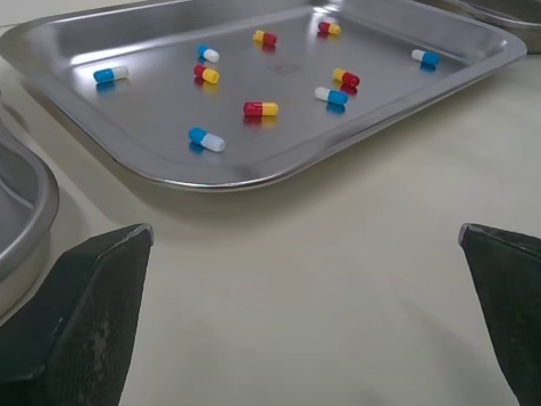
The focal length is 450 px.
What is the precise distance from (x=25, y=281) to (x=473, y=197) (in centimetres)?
18.3

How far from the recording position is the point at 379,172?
21.2 cm

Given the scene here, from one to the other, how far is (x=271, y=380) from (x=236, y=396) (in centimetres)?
1.1

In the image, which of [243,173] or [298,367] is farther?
[243,173]

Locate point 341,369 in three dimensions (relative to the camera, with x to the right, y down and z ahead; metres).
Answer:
(0.021, 0.049, 0.131)

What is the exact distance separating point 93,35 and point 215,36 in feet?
0.30

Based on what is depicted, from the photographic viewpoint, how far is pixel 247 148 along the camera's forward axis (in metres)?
0.22

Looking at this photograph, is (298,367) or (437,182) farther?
(437,182)

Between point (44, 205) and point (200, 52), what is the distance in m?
0.20

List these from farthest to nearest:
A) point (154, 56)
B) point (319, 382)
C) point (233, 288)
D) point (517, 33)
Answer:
point (517, 33)
point (154, 56)
point (233, 288)
point (319, 382)

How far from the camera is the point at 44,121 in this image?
0.23 meters

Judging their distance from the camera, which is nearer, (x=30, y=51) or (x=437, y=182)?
(x=437, y=182)

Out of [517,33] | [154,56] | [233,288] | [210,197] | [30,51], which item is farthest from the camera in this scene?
[517,33]

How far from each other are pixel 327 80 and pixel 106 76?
0.14 meters

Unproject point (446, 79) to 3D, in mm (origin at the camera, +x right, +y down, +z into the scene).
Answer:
(99, -70, 250)

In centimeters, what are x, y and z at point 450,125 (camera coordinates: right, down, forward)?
(10.4, -4.4, 25.5)

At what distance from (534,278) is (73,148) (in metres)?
0.19

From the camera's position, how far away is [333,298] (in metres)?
0.15

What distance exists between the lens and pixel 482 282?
0.09 m

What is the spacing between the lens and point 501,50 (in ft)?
1.01

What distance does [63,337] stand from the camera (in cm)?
5.9

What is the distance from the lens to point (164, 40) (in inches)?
12.85

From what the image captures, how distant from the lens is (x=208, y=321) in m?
0.14
